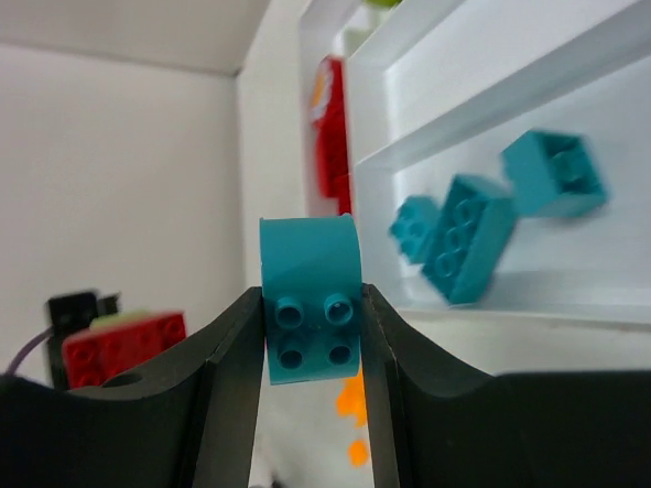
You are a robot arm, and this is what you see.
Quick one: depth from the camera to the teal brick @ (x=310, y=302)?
5 in.

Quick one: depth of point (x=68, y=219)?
30 in.

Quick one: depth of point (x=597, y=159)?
7 in.

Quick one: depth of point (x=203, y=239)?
34 in.

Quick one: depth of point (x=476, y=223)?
9 in.

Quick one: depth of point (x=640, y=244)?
6 in.

